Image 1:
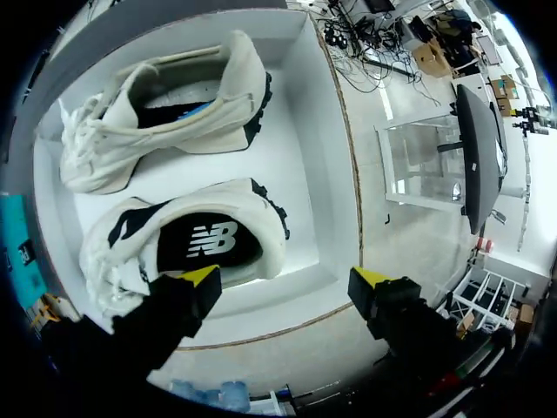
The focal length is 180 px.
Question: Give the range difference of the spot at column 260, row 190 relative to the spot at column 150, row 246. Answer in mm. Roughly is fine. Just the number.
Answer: 92

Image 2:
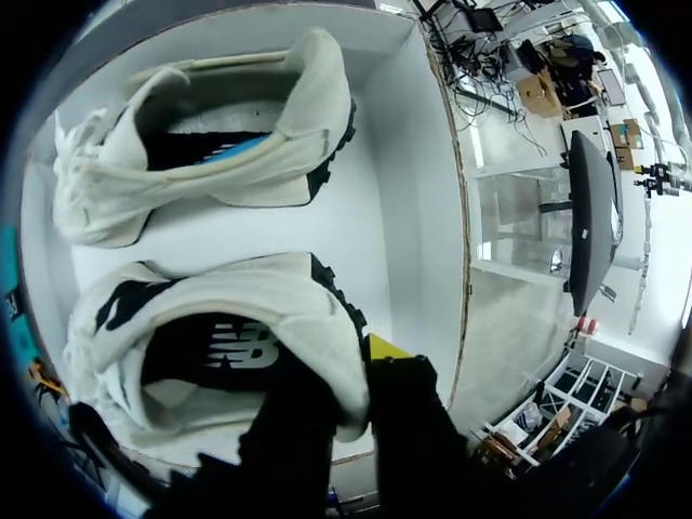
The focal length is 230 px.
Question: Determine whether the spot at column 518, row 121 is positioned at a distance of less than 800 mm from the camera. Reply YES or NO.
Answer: NO.

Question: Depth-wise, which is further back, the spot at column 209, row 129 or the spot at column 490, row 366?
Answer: spot at column 490, row 366

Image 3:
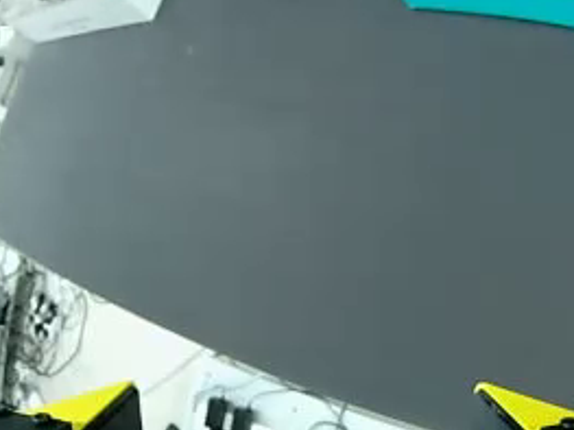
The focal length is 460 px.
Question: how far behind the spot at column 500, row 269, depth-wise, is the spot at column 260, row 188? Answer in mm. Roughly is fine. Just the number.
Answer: 127

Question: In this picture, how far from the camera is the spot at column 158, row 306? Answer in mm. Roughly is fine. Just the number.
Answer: 532

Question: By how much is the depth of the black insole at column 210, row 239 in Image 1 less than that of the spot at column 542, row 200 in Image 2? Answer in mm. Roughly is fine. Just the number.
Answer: 1271

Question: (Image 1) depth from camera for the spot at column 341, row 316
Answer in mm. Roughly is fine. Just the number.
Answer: 1317

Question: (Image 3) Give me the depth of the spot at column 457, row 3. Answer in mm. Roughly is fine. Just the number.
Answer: 421

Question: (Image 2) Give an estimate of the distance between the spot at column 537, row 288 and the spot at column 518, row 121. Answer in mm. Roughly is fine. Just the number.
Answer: 1527

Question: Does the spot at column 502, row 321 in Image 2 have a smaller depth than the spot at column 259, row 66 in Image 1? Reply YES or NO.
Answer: NO.

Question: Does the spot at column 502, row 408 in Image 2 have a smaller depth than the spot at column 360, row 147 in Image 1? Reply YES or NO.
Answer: NO.

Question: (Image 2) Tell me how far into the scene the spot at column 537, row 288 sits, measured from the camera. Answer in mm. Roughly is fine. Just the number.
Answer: 1625

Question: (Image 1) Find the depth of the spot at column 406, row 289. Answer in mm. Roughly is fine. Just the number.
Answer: 60

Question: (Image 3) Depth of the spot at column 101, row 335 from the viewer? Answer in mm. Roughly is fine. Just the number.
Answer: 1609

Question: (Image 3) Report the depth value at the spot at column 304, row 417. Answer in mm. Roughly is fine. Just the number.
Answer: 1081

